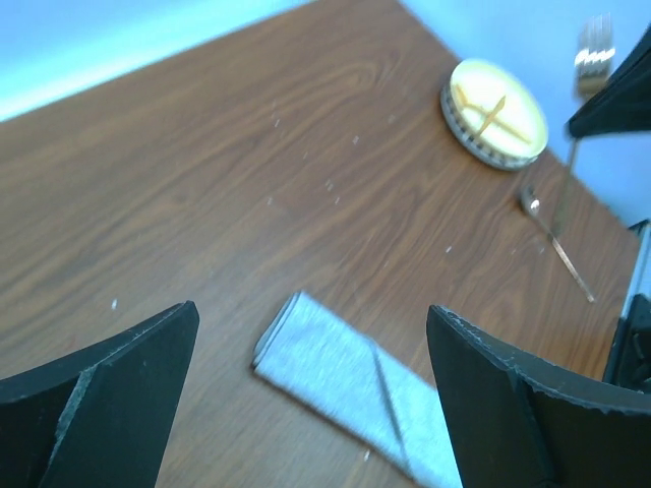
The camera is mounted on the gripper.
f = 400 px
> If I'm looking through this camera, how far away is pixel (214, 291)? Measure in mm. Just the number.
387
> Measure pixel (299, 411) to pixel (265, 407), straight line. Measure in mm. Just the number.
33
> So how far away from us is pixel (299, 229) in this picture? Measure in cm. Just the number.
45.3
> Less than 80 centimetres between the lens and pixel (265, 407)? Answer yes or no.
yes
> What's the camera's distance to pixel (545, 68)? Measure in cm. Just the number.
71.0
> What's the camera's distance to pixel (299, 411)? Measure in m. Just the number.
0.374
